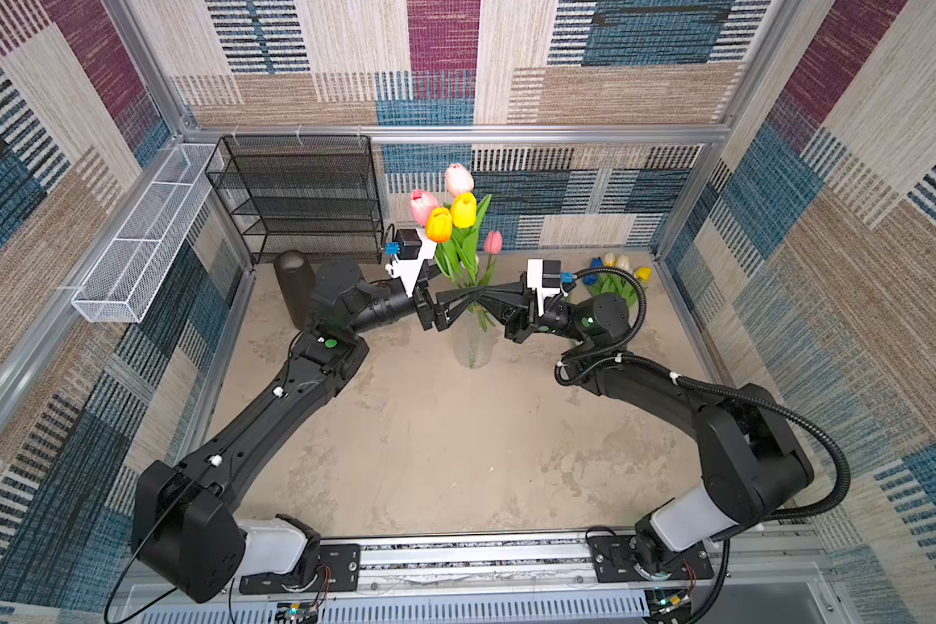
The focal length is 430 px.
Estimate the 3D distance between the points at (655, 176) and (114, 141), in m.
1.186
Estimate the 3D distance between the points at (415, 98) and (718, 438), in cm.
82.1
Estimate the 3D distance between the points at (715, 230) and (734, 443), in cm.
76.0
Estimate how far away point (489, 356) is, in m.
1.018
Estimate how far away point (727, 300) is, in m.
1.016
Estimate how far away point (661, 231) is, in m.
1.242
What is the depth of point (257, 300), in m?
1.135
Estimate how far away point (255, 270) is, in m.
1.239
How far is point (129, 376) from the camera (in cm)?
78.5
